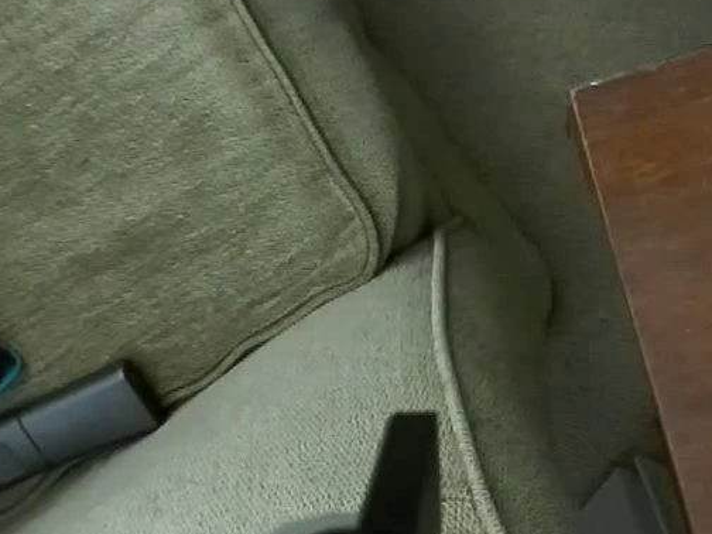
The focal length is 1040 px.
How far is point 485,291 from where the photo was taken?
67.8cm

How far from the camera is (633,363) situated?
3.659 ft

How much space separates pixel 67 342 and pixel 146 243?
0.09m

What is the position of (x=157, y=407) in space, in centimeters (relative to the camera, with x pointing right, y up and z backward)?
(-13.1, -9.6, -72.6)

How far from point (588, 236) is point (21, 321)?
0.61 m

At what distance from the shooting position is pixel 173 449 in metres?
0.61

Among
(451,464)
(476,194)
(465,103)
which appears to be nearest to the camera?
(451,464)

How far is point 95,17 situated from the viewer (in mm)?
666

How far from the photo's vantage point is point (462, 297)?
642 millimetres

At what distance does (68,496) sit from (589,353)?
2.023 feet

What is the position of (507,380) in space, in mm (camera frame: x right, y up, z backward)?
(87, -65, -587)

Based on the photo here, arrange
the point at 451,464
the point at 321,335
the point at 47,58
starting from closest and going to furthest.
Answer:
the point at 451,464 → the point at 321,335 → the point at 47,58

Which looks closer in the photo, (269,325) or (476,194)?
(269,325)

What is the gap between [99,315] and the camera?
2.333ft

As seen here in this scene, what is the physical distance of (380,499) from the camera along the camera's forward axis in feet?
0.42

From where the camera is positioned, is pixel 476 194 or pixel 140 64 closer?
pixel 140 64

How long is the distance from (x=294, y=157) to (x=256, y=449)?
212 mm

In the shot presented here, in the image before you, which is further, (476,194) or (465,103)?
(465,103)

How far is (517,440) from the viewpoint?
0.53 m

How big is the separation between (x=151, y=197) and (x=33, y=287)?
10.0 cm

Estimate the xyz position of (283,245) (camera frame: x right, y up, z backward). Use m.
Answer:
(-0.045, 0.014, -0.685)

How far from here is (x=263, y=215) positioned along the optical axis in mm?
683

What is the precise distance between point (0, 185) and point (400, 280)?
0.26m
